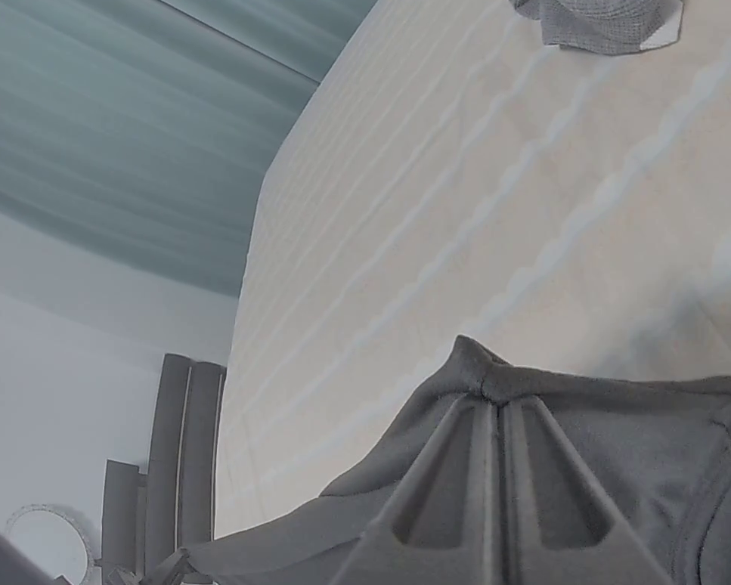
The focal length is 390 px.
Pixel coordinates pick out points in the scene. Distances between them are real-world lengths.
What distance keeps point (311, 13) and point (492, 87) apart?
121.4 cm

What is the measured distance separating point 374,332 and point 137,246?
2456 millimetres

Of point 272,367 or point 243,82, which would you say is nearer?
point 272,367

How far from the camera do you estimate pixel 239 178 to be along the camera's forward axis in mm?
1896

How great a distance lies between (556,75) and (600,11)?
0.269 feet

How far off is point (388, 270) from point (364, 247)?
0.251ft

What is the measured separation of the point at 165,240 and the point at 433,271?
2.383 metres

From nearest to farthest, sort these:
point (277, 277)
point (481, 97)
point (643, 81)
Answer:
point (643, 81) → point (481, 97) → point (277, 277)

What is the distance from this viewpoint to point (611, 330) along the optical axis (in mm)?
176

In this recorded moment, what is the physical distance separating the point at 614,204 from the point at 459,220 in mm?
144

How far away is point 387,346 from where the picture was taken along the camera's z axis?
374 mm

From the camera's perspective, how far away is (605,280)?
0.602 feet

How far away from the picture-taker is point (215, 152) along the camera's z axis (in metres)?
1.761

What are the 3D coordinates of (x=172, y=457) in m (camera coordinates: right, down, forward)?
(-1.037, 0.882, 2.071)

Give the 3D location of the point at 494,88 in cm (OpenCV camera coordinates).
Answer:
(11.1, -18.3, 30.9)

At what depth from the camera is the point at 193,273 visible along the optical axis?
2621mm

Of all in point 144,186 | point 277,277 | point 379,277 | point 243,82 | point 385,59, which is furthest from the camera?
point 144,186

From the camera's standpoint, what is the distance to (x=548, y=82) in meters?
0.247

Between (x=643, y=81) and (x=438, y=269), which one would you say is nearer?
(x=643, y=81)

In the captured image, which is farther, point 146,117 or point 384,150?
point 146,117

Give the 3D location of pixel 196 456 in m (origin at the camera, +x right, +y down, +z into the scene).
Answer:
(-0.919, 0.883, 2.117)

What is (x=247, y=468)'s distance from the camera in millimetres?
704

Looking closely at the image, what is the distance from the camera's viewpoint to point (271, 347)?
71.8 cm
